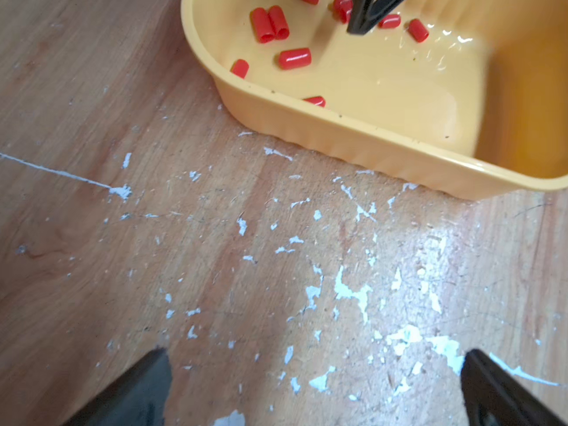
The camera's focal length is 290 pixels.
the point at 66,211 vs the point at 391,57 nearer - the point at 66,211
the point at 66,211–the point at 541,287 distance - 12.5 inches
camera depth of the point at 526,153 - 7.7 inches
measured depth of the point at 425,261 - 7.7 inches
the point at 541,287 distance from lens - 7.8 inches
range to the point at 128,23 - 8.7 inches
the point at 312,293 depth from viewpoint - 7.3 inches
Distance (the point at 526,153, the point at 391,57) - 4.8 inches
